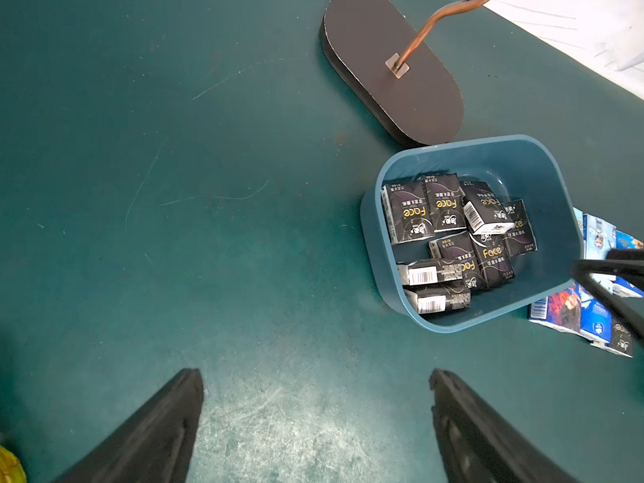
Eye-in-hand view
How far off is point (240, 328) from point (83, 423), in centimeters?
13.4 centimeters
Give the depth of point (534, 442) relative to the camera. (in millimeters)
Close to 319 millimeters.
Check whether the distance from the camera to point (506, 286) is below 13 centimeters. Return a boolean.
false
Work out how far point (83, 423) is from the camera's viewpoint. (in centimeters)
Close to 21.5 centimeters.
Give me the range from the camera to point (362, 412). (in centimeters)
About 27.3 centimeters from the camera.
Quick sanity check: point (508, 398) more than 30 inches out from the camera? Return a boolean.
false
